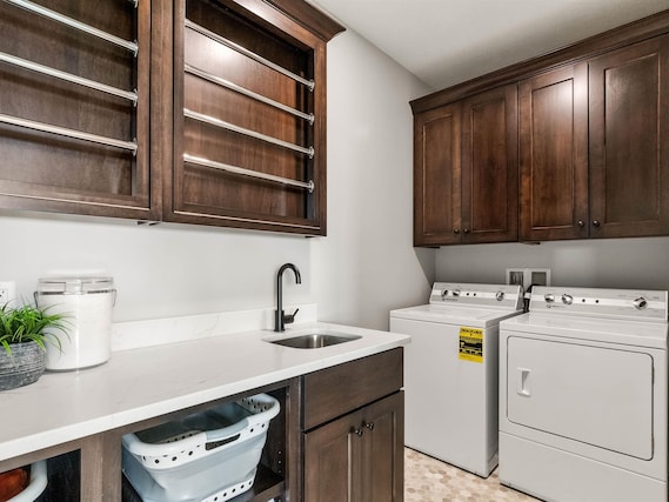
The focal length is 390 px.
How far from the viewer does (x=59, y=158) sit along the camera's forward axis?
124 cm

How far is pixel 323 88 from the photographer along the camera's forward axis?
189cm

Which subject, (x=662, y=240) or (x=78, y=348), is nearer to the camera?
(x=78, y=348)

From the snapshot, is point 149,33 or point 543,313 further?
point 543,313

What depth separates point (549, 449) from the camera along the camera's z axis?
6.63 ft

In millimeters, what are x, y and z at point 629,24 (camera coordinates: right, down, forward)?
(1544, -1187, 2043)

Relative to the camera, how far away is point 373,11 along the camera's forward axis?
2230mm

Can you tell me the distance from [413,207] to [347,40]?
1242mm

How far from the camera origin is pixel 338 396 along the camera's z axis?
4.47ft

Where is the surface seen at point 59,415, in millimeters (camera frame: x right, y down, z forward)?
(-586, 351, 815)

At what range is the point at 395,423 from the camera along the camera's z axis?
63.9 inches

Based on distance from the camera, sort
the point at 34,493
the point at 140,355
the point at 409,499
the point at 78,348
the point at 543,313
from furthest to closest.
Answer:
the point at 543,313, the point at 409,499, the point at 140,355, the point at 78,348, the point at 34,493

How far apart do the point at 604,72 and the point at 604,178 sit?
0.59 metres

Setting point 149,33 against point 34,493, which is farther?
point 149,33

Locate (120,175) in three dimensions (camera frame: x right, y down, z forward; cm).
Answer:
(-76, -27, 135)

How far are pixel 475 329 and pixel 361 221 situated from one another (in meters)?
0.94

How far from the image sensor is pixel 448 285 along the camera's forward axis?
2.98 m

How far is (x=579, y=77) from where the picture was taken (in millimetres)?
2236

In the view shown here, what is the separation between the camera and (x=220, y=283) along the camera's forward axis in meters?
1.74

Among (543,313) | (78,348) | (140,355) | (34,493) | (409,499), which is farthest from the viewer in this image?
(543,313)

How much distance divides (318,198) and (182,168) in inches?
27.0

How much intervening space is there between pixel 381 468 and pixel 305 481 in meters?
0.43

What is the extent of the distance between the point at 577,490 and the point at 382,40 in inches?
110
